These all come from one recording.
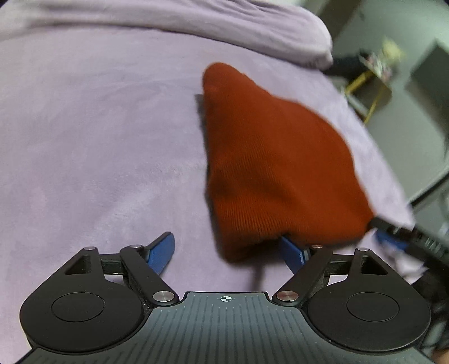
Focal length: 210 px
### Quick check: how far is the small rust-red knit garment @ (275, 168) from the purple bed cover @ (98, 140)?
17.9 cm.

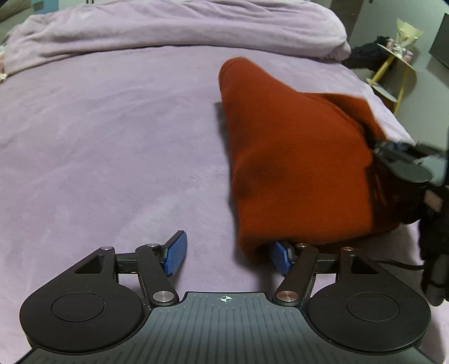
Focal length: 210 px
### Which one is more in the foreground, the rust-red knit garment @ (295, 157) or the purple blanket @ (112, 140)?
The rust-red knit garment.

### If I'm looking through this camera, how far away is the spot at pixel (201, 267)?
15.0 cm.

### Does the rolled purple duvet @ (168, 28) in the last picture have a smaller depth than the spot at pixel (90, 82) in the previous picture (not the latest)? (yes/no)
No.

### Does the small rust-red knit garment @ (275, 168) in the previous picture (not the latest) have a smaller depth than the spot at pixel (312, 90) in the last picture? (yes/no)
Yes.

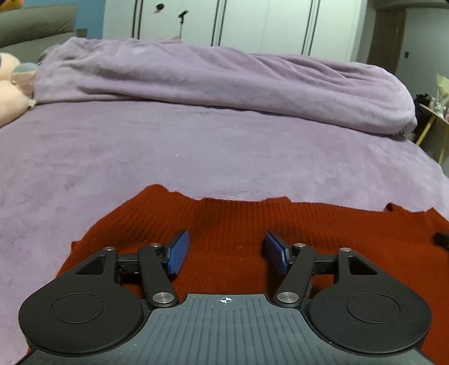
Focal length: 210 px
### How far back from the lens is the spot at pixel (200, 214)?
15.8 cm.

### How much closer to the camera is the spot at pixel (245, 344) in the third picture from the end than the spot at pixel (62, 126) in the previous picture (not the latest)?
19.4 cm.

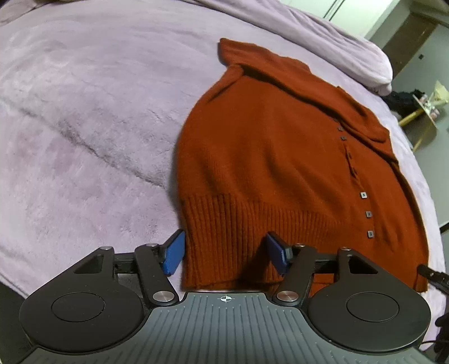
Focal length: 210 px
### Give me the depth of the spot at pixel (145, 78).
22.1 cm.

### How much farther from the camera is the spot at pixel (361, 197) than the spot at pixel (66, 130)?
8.7 cm.

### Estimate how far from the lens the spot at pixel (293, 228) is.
17.3 cm.

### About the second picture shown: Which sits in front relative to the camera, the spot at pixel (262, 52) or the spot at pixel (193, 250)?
The spot at pixel (193, 250).

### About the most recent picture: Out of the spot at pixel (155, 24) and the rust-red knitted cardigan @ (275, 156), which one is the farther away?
The spot at pixel (155, 24).

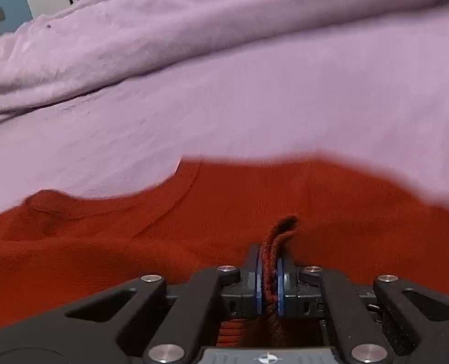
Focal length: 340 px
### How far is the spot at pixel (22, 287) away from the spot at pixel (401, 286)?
21.8 cm.

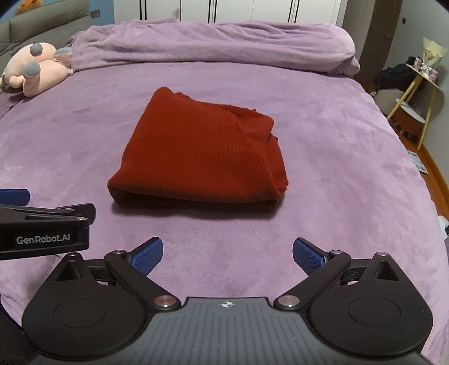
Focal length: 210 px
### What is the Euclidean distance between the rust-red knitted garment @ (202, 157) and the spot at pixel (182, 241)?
10.7 cm.

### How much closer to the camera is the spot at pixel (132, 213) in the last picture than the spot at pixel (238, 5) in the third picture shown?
107.3 cm.

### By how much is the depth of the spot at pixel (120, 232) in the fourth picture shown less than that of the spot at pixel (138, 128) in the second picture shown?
10.5 cm.

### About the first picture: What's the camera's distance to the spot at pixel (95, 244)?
13.6 cm.

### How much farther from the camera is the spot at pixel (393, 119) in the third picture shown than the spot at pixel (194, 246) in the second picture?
30.4 cm.

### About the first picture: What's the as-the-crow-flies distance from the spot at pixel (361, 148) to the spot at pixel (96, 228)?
52.2 cm.

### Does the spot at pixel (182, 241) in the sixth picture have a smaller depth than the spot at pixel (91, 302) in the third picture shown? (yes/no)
No.

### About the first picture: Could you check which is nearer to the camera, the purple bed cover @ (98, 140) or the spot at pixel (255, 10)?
The purple bed cover @ (98, 140).

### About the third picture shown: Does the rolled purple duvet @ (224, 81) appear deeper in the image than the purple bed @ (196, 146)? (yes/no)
Yes.

